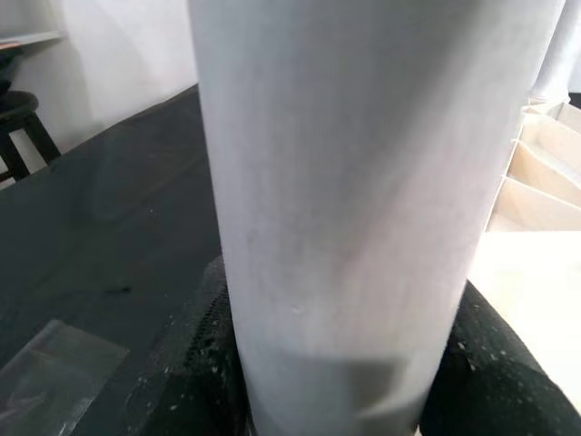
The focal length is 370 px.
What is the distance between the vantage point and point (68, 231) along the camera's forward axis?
0.30 metres

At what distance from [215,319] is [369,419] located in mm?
30

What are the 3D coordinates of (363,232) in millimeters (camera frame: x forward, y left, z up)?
(52, -10, -3)

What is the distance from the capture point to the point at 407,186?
2.01 inches

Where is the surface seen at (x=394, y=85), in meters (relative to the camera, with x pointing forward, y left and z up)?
(0.046, -0.013, 0.016)

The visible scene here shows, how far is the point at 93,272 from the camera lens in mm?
263

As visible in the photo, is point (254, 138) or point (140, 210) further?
point (140, 210)

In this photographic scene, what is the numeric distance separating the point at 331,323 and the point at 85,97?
1010 millimetres

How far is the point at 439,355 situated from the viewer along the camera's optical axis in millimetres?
61

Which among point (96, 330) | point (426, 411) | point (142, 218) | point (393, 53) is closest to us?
point (393, 53)

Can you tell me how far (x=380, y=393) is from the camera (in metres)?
0.06

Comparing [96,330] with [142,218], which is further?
[142,218]

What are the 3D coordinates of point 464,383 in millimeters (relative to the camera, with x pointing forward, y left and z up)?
(58, -28, -27)

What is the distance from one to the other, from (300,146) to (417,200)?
18mm

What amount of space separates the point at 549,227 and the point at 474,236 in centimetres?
26.1

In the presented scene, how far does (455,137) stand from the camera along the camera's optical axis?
49 mm

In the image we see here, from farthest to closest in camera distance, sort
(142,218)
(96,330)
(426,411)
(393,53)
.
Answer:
(142,218) → (96,330) → (426,411) → (393,53)

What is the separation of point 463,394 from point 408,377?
10 mm

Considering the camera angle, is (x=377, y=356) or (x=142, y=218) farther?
(x=142, y=218)

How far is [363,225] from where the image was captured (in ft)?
0.17

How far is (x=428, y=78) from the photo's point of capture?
0.04 metres

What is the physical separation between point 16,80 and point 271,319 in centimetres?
111.4

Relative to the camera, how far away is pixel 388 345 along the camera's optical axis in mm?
54
